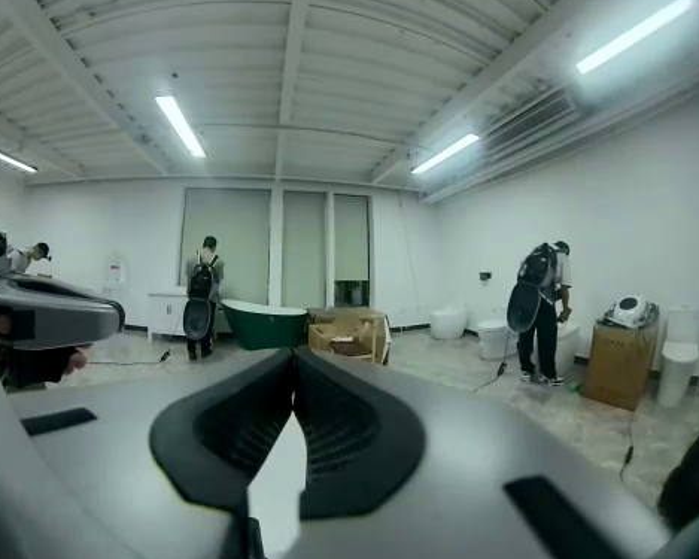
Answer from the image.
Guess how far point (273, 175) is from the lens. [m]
3.29 m
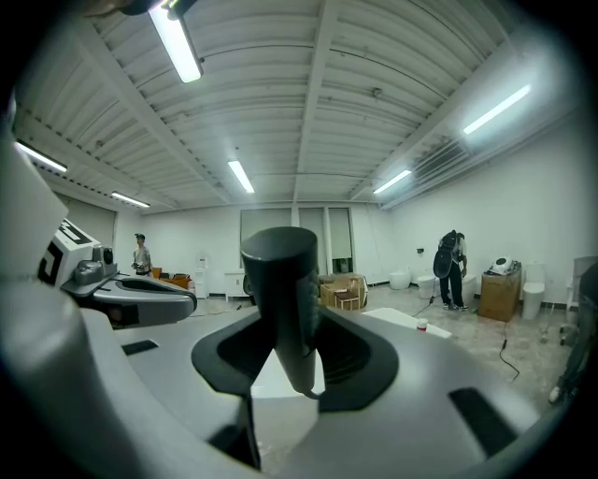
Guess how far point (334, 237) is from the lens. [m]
4.33 m
